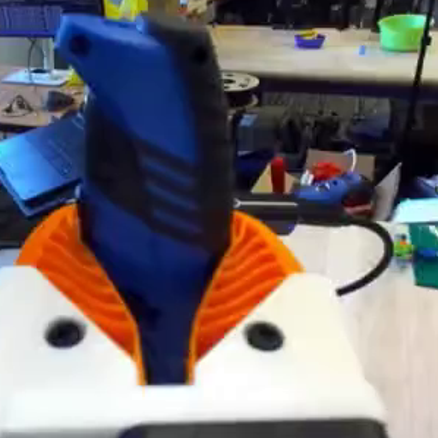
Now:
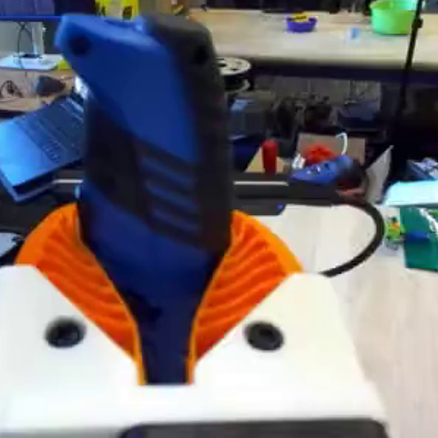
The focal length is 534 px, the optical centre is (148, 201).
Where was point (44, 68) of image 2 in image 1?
[54, 83]
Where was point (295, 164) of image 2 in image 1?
[303, 181]
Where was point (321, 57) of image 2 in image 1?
[329, 73]
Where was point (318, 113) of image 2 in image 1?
[326, 128]
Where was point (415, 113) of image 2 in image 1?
[424, 130]
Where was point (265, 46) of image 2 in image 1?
[274, 62]
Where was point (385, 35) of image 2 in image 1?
[394, 52]
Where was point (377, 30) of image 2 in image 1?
[385, 46]
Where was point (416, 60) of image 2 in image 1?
[425, 77]
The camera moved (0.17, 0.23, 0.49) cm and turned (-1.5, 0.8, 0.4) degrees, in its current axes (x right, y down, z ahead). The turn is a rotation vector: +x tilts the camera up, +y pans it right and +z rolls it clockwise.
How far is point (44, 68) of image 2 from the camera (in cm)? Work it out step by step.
In image 1: (54, 83)
Lens distortion: small
Corrected for the turn = (54, 83) rotated by (1.5, -0.8, -0.4) degrees = (45, 69)
Parallax in x = 45 - 44 = 1 px, too small to triangulate
Depth ~ 213.0 cm
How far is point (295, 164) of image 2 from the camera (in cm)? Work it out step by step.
In image 1: (303, 181)
Lens distortion: small
Corrected for the turn = (303, 181) rotated by (1.5, -0.8, -0.4) degrees = (295, 166)
Parallax in y = 166 - 164 = 2 px, too small to triangulate
Depth ~ 117.8 cm
